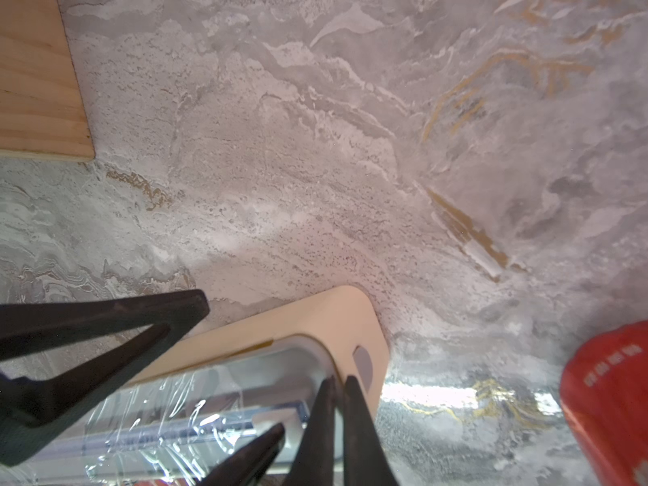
What depth would a depth sensor at the camera report for the spot at (554, 433)?
A) 7cm
B) 13cm
Answer: B
the depth at the spot at (478, 342)?
A) 13cm
B) 7cm
Answer: A
How far off is the spot at (601, 80) from whoever took this picture?
A) 10cm
B) 18cm
Answer: A
distance from camera to the spot at (33, 237)?
A) 100cm
B) 53cm
C) 190cm
D) 28cm
Answer: D
